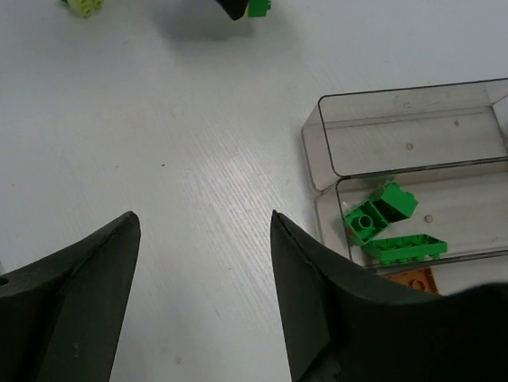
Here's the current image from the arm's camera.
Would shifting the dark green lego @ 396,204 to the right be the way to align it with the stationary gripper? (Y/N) N.
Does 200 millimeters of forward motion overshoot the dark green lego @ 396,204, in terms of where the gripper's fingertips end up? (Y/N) Y.
